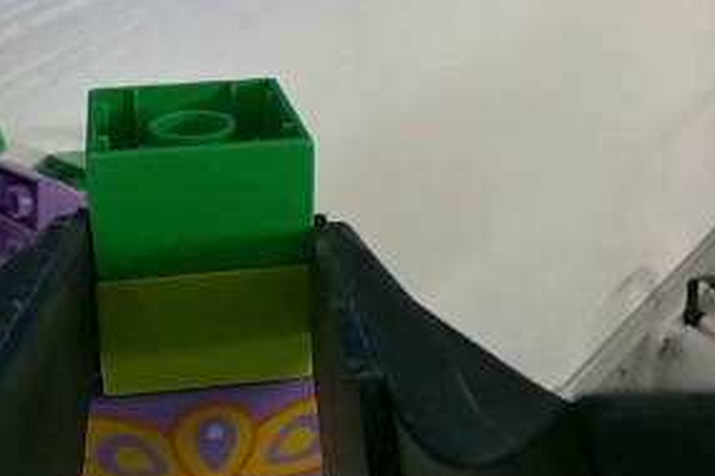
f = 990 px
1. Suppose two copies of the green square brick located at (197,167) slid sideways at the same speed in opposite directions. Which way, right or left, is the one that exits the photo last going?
right
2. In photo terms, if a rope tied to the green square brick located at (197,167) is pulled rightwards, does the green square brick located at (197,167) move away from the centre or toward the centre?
toward the centre
